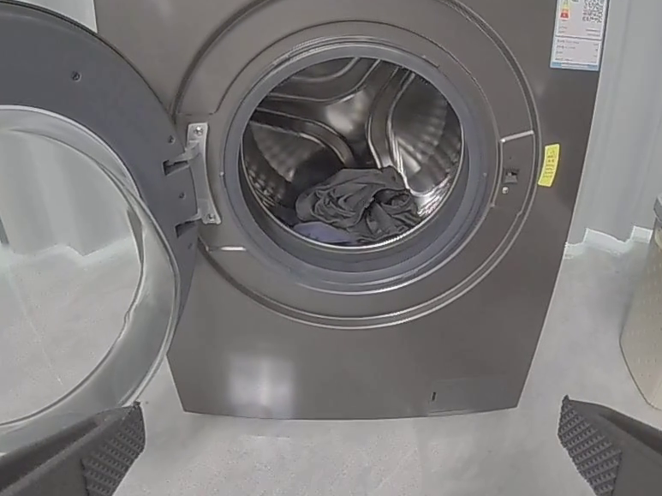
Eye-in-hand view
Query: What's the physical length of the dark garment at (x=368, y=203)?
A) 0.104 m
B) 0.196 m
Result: B
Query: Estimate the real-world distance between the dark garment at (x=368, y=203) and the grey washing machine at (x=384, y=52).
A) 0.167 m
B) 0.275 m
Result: B
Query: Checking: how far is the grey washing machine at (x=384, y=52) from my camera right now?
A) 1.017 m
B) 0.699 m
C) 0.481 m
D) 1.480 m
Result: C
